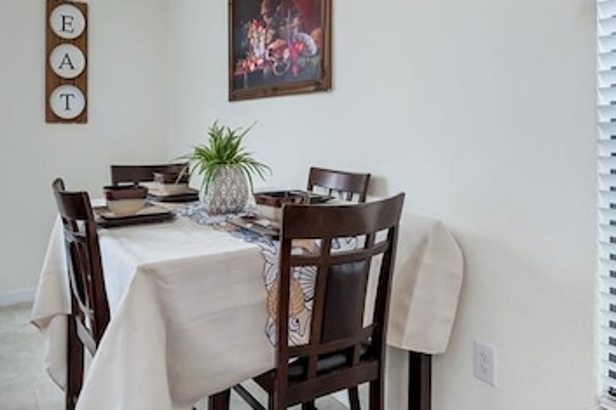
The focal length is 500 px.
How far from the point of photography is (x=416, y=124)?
75.6 inches

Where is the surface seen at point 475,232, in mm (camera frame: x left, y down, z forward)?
(-549, 94, 1722)

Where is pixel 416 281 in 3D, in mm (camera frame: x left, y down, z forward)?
(-349, 254, 1688)

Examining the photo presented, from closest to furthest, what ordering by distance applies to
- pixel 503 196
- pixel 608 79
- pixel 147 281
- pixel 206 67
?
pixel 147 281 → pixel 608 79 → pixel 503 196 → pixel 206 67

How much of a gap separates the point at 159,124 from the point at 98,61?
2.10ft

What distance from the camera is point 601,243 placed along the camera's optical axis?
1406mm

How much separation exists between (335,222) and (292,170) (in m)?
1.47

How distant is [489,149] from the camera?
66.0 inches

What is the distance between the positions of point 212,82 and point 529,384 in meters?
2.56

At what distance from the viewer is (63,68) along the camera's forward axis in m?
3.43

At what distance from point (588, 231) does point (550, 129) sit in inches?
11.9

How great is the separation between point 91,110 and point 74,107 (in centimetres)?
13

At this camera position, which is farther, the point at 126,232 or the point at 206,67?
the point at 206,67

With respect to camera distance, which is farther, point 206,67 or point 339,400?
point 206,67

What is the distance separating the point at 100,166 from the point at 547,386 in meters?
3.22

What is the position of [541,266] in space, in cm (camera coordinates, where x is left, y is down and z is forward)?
(-68, 18, 154)

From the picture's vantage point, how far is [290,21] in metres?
2.53

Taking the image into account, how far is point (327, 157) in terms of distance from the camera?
236 cm

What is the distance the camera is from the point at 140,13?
12.3 feet

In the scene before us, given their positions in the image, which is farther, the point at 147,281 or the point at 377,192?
the point at 377,192

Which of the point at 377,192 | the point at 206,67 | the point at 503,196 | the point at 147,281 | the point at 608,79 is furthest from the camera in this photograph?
the point at 206,67

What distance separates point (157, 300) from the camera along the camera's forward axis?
1.18 m

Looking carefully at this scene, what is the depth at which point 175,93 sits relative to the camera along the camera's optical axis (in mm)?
3781
